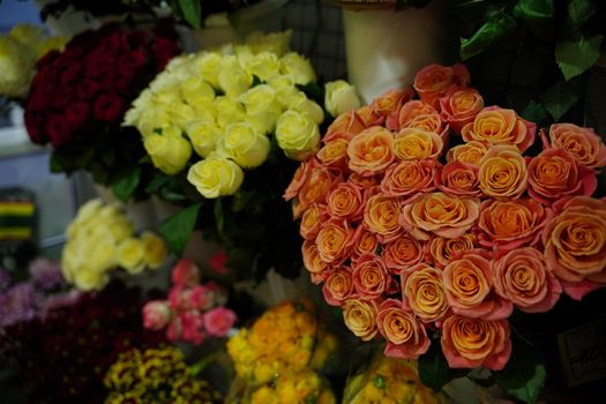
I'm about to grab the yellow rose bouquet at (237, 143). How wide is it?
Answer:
10.6 inches
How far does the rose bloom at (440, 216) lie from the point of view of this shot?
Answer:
32.9 inches
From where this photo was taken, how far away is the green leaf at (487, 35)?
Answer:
34.1 inches
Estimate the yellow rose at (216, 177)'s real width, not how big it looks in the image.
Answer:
2.5 inches
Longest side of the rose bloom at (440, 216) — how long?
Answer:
2.9 inches
